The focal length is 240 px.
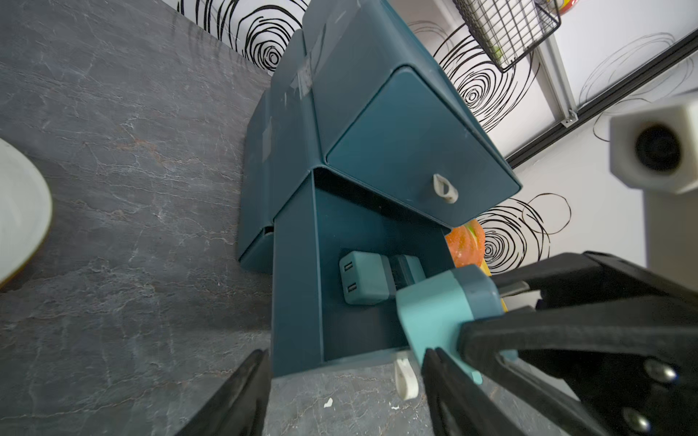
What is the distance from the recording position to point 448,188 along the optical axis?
0.184 m

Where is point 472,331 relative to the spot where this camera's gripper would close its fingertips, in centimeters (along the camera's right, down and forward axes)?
(5.6, -0.5, 1.3)

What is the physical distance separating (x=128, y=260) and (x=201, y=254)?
53 millimetres

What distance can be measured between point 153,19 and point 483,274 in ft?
1.642

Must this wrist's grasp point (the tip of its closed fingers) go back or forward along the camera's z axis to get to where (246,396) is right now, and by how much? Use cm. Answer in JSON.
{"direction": "back", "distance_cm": 2.3}

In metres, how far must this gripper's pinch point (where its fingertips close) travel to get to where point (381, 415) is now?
0.240

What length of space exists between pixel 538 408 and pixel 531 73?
77.8cm

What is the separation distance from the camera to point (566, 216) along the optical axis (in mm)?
687

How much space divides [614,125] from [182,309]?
30.1cm

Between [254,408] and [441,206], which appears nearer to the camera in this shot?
[254,408]

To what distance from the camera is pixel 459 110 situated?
0.485 feet

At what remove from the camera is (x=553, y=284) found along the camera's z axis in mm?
134

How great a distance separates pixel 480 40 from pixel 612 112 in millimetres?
583

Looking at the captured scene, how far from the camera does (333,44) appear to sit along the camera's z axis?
18.2cm

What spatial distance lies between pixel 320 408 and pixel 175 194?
0.795ft

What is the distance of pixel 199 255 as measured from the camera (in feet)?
0.757

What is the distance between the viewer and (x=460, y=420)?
67 millimetres

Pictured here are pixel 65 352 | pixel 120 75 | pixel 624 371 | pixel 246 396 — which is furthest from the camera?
pixel 120 75

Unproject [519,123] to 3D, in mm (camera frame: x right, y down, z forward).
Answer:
(522, -276, 737)

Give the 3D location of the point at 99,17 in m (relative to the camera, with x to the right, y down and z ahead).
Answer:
(-0.292, -0.225, 0.289)

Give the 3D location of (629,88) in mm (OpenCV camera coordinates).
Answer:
(743, -327, 641)

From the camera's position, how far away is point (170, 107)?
0.290 meters

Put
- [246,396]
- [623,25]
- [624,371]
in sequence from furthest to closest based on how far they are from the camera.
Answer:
[623,25]
[624,371]
[246,396]

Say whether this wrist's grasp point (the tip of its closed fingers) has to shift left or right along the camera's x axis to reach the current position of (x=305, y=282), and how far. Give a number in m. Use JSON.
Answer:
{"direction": "left", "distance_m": 0.024}

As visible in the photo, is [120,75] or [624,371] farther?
[120,75]

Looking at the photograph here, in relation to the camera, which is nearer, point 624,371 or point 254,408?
point 254,408

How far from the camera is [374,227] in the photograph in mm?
299
